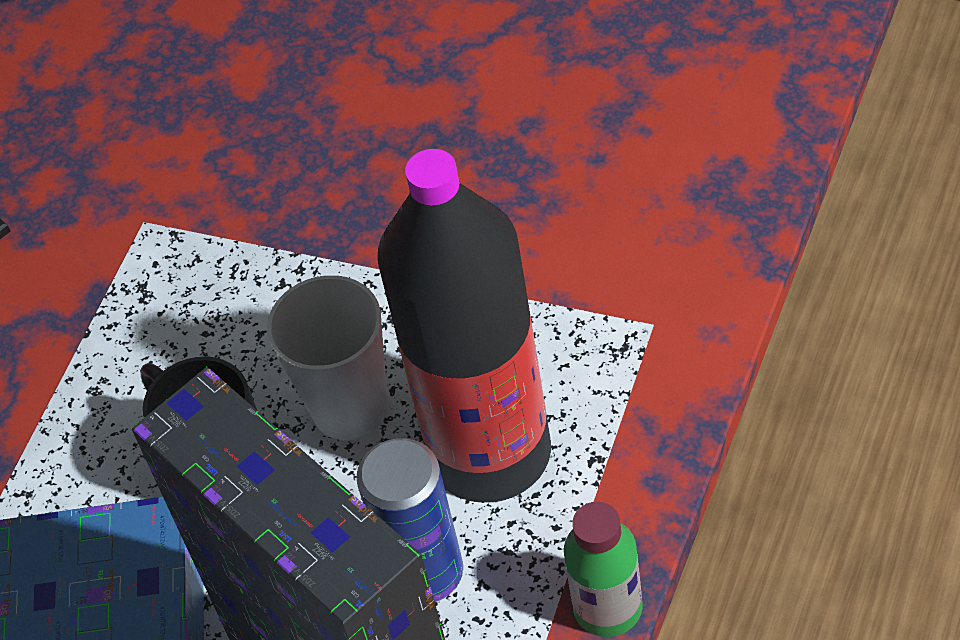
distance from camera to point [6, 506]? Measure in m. Point [6, 506] sits about 1.49 metres away.
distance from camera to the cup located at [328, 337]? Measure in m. The cup located at [328, 337] sits about 1.48 metres away.
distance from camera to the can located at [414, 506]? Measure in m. The can located at [414, 506] sits about 1.30 metres away.
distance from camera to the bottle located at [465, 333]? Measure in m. The bottle located at [465, 333] sits about 1.28 metres away.
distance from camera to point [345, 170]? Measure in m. Point [345, 170] sits about 1.64 metres away.
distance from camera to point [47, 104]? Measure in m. Point [47, 104] sits about 1.72 metres away.
